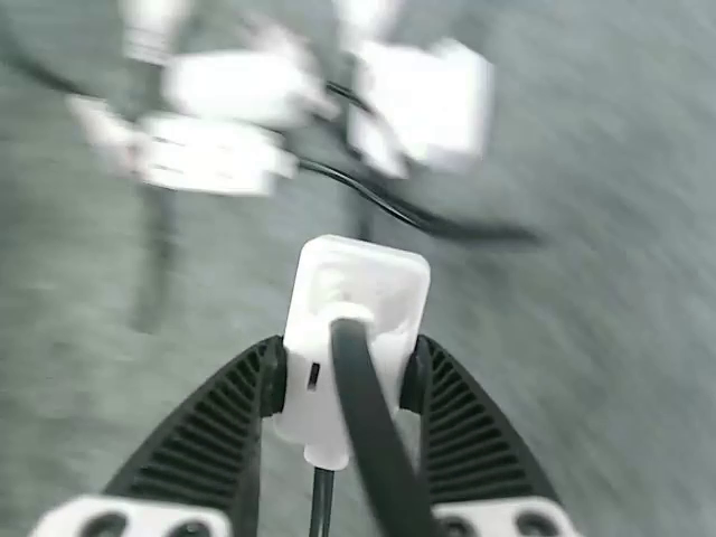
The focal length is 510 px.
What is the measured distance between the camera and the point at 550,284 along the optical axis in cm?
24.9

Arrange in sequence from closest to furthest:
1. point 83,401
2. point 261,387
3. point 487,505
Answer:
point 487,505 → point 261,387 → point 83,401

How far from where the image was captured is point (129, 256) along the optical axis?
0.779ft

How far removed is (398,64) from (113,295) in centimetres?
16.9

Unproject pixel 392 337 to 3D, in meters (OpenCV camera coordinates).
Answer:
(0.010, 0.018, 0.123)

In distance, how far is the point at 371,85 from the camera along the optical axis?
234 mm

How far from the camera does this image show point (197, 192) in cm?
24.1

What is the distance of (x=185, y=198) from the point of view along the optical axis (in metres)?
0.240

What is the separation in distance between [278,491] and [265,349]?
0.143 meters

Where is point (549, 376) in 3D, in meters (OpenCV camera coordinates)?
(0.095, 0.054, 0.245)

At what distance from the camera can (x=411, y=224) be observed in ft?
0.802

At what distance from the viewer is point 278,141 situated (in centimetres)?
24.4

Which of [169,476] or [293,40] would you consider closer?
[169,476]

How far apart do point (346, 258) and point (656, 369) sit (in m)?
0.205

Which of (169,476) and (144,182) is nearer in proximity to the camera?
(169,476)

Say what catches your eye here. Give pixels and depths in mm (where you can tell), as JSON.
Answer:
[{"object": "black cord", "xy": [360, 404]}, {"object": "white block", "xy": [356, 291], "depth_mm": 120}]

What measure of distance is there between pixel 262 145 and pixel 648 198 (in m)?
0.192

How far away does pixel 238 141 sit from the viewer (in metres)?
0.243
